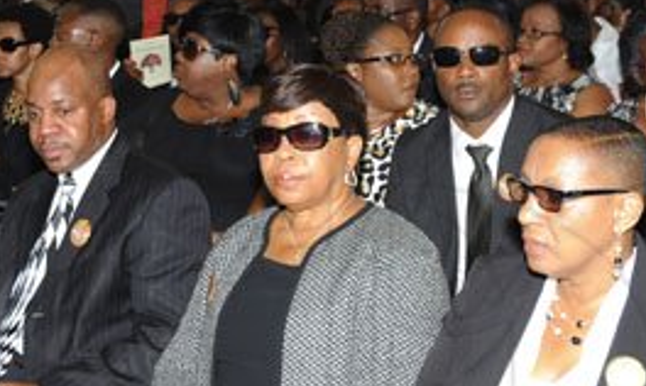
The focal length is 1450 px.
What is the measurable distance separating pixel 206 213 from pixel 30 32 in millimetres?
2719

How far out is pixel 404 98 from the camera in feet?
16.0

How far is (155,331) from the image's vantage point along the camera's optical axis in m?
3.55

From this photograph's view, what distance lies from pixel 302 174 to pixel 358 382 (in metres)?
0.47

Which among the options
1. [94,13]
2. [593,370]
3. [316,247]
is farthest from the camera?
[94,13]

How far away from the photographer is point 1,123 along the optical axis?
20.0 feet

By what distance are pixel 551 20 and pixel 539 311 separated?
305 cm

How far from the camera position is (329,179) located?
125 inches

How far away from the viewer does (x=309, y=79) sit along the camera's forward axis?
10.6ft

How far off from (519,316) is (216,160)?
2.37 metres

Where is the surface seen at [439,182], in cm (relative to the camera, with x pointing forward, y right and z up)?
(414, 33, 3)

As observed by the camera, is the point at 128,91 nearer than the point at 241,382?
No

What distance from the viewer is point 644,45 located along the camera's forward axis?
4674 mm

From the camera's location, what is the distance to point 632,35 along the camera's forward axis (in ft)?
16.1

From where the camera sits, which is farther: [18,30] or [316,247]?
[18,30]

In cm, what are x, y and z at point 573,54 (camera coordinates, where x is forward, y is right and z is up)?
(576, 99, 55)

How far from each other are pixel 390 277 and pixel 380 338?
0.13 metres

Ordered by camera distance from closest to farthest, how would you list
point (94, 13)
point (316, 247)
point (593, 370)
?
point (593, 370)
point (316, 247)
point (94, 13)

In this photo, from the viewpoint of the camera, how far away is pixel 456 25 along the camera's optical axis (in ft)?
14.3

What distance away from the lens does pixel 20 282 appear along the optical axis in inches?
152

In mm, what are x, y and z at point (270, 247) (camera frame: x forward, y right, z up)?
(3264, -118, -124)

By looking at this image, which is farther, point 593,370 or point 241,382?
point 241,382

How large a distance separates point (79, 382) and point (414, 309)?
3.23ft
